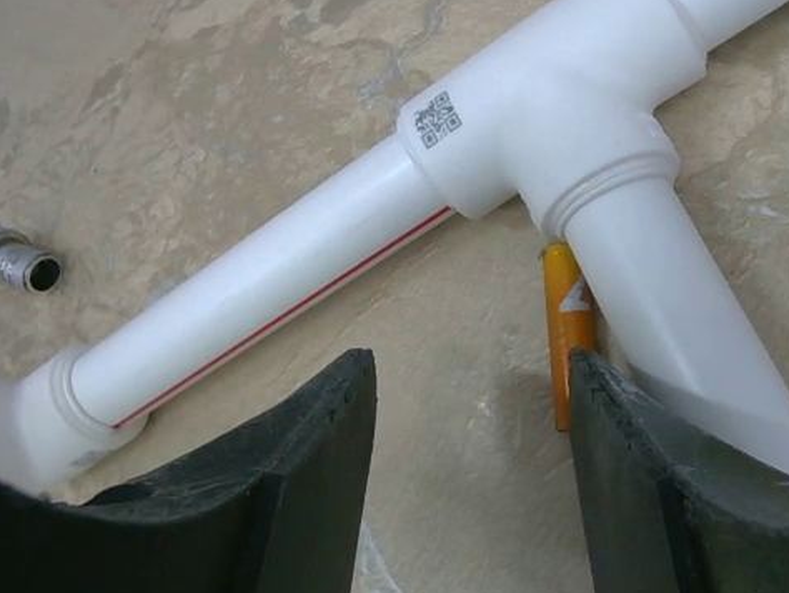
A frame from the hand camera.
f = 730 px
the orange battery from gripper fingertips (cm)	3.1
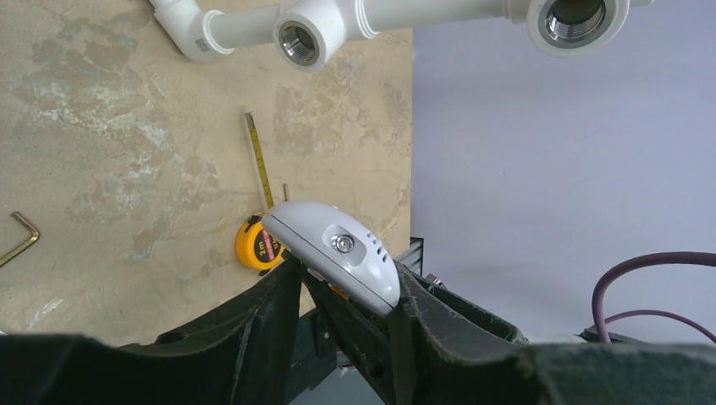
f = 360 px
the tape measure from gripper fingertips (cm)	26.1
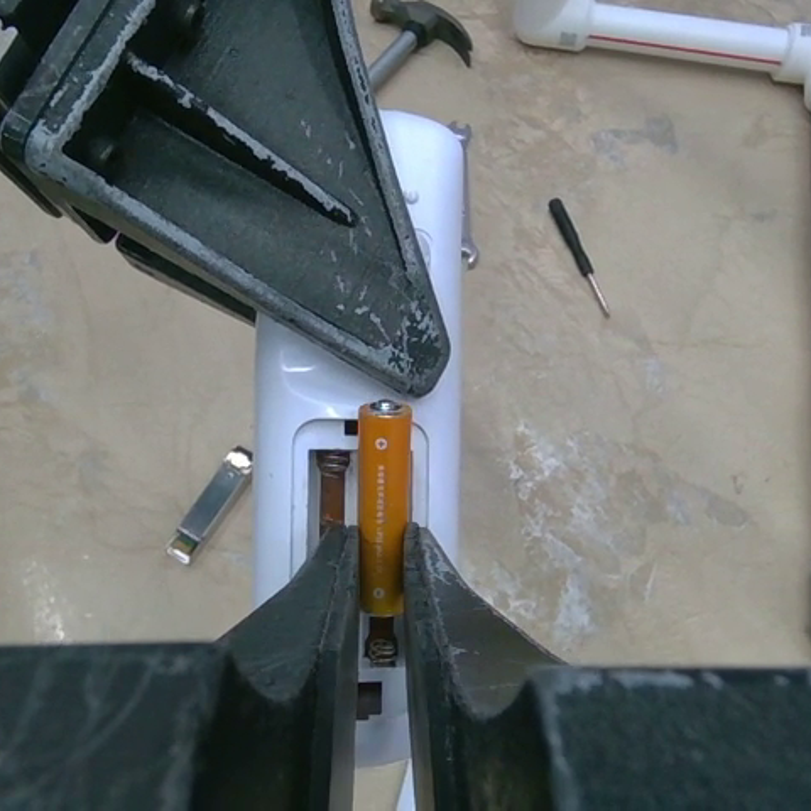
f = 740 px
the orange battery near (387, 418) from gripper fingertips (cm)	2.9
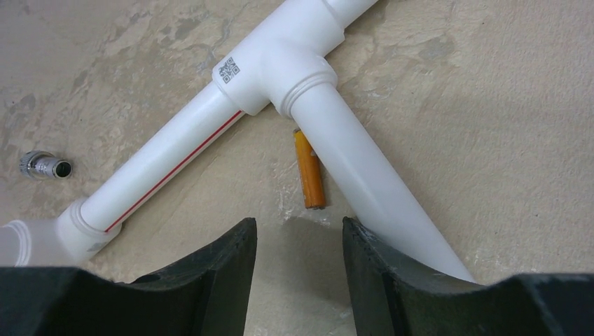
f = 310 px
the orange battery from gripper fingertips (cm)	3.4
